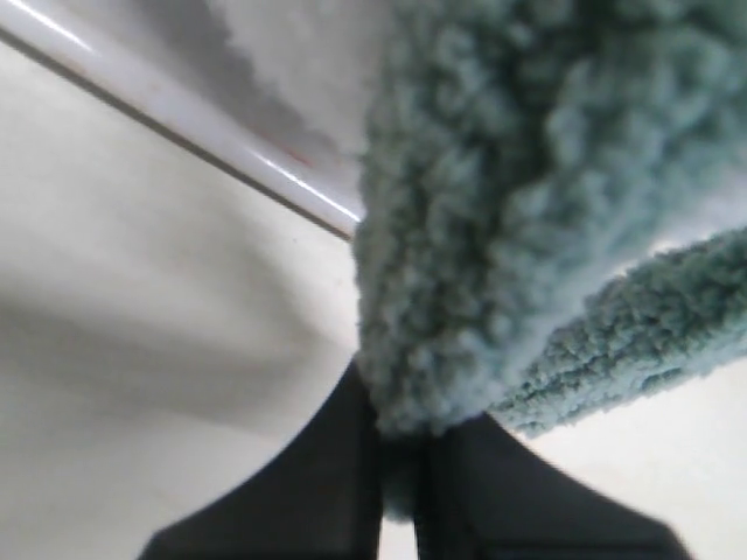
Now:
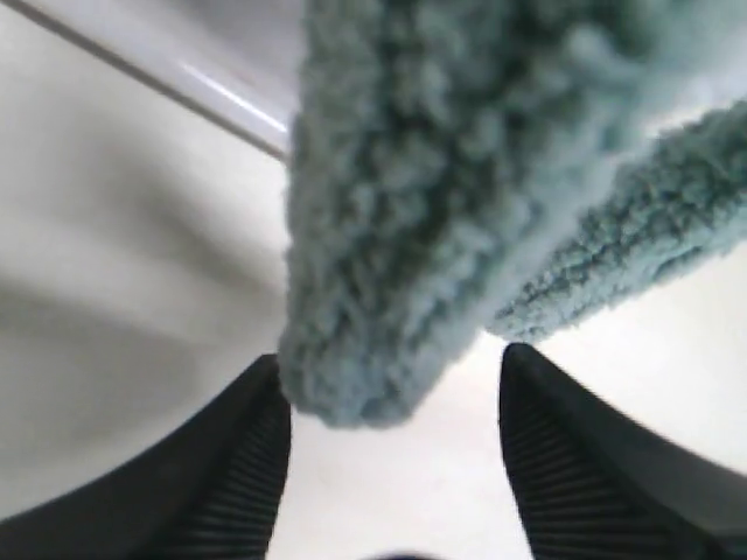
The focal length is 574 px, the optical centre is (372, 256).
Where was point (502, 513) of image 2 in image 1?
out of view
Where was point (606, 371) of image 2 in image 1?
[610, 453]
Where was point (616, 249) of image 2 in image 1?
[604, 361]
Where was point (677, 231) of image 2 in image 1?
[657, 353]
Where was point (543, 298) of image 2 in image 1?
[540, 397]
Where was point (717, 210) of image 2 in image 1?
[690, 339]
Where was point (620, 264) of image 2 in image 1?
[608, 375]
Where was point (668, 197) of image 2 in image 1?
[649, 321]
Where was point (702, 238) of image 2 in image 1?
[679, 362]
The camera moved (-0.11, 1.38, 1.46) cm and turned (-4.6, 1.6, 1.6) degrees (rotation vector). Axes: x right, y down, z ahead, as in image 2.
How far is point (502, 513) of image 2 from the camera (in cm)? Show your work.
Same point in image 1: out of view, so can't triangulate
Depth ≈ 22.2 cm
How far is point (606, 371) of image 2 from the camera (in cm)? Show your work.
Same point in image 1: (610, 453)
Lens distortion: small
Without the rotation = (610, 453) rotated by (4.6, -1.6, -1.6) degrees = (591, 395)
Parallax in y = 395 − 371 = 24 px
Pixels from centre = 395 − 256 = 139 px
Depth = (focal length × move down − pixels from centre × move ahead) ÷ parallax = (574 × 1.38 − 139 × 1.46) ÷ 24 = (792.12 − 202.94) ÷ 24 = 589.18 ÷ 24 = 24.5 cm
